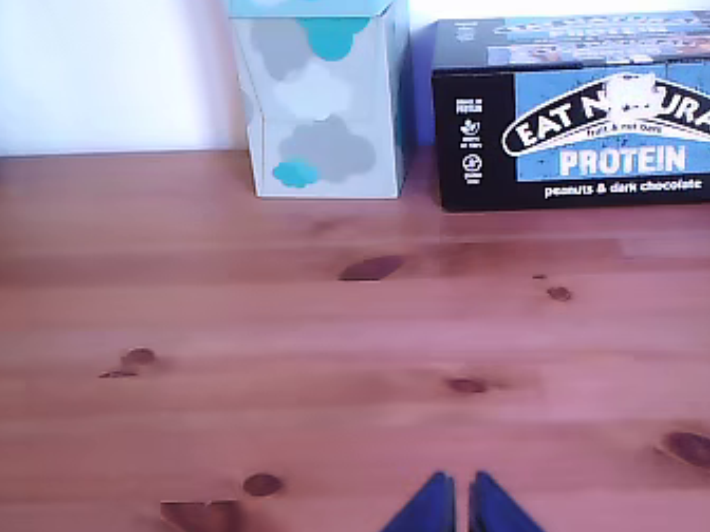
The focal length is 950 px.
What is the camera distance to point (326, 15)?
0.59 m

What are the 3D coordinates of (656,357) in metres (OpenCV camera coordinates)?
(0.141, 0.043, 0.437)

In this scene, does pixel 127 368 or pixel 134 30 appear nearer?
pixel 127 368

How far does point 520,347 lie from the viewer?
0.46m

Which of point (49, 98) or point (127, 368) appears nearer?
point (127, 368)

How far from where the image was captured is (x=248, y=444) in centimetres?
40.8

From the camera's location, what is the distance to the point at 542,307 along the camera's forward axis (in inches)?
19.35

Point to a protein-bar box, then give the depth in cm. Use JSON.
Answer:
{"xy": [626, 108], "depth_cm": 57.2}

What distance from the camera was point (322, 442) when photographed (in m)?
0.40

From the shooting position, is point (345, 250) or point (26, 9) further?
point (26, 9)

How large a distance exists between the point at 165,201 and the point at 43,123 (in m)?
0.17

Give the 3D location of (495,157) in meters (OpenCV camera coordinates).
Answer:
(0.088, -0.068, 0.595)

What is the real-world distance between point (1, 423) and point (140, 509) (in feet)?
0.34

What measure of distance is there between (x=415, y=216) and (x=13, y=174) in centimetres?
32.2

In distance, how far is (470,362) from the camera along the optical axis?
0.45m

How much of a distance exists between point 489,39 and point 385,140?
0.328ft

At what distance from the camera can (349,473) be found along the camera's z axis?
1.256 feet

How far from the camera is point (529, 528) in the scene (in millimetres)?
109
